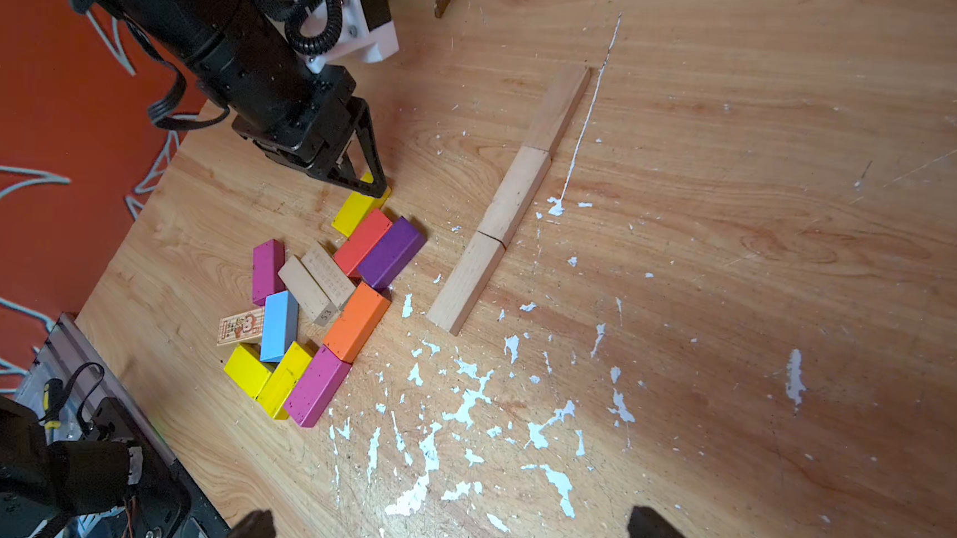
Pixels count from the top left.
From this camera angle, which side of the yellow block at (293, 364) should you search to find the plain wood block at (453, 304): right or left?
Options: left | right
Answer: right
Would a person facing the camera see the plain wood block at (453, 304) to the right of the yellow block at (293, 364)?
Options: no | yes
Answer: no
If a curtain were drawn across the photo starting from the left edge, would the magenta painted wooden block at (323, 376) be hidden before the centre is?
Options: no | yes
Answer: yes
